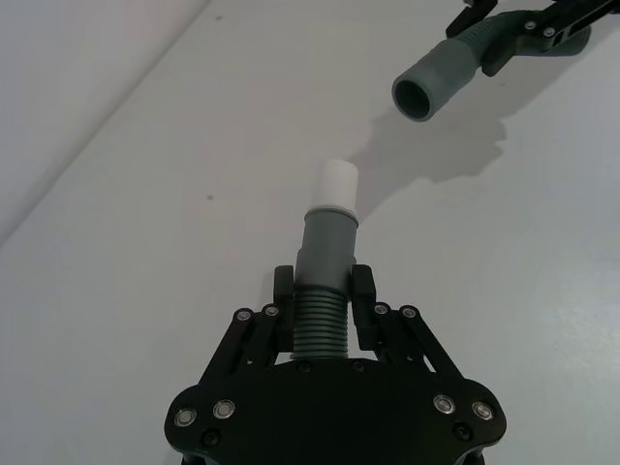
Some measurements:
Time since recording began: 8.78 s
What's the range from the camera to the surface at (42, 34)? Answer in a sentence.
Relative to the camera, the surface at (42, 34) sits at a depth of 0.317 metres.
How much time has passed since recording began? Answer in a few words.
8.78 s
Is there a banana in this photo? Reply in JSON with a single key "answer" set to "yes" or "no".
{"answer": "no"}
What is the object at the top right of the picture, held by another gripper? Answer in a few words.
A grey hollow tube
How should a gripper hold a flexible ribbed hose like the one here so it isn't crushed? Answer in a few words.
Gently, by its firm end
